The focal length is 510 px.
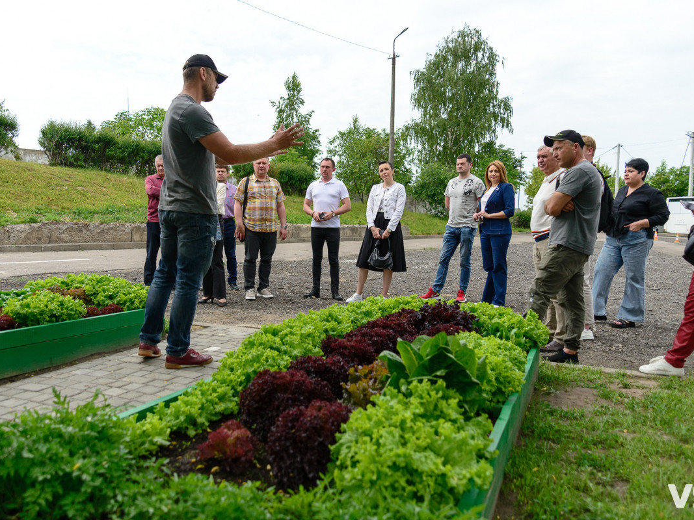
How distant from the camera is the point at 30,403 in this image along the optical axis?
3.44 m

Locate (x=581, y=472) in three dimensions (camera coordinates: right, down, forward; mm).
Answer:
(1217, 1102, 2628)

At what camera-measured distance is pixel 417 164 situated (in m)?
44.6

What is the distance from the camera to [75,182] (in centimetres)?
2107

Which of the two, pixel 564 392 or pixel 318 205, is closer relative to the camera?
pixel 564 392

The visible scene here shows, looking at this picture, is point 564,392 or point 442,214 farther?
point 442,214

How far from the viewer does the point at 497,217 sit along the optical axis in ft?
22.7

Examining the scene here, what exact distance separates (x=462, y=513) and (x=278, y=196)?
662cm

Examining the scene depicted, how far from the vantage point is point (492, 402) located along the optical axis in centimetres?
284

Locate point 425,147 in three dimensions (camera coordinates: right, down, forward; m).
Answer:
(6.85, -9.80, 44.19)

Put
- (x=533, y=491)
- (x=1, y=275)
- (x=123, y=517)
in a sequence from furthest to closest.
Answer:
1. (x=1, y=275)
2. (x=533, y=491)
3. (x=123, y=517)

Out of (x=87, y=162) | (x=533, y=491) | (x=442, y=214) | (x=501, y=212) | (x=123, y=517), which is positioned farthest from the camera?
(x=442, y=214)

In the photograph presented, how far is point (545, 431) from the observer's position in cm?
308

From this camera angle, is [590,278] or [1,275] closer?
[590,278]

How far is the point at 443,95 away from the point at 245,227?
39049mm

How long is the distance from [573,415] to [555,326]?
228 centimetres

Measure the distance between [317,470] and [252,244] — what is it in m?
5.96

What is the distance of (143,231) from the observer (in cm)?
1767

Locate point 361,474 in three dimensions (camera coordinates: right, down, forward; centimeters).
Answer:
(5, 76, 181)

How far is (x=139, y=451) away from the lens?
214 cm

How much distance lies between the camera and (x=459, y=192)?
7.62 meters

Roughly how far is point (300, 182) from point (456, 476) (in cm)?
2990

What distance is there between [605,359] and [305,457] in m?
4.03
